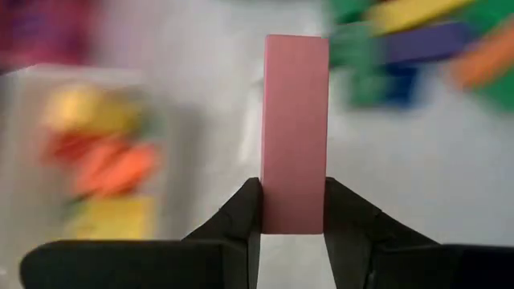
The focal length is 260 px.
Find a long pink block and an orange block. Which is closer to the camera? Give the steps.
Long pink block: at (293, 172), depth ≈ 8.7 cm
Orange block: at (480, 65), depth ≈ 20.2 cm
Compare the depths: 8.7 < 20.2
Closer to the camera: long pink block
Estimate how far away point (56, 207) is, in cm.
27.3
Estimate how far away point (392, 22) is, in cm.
21.5
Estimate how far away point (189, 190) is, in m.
0.271
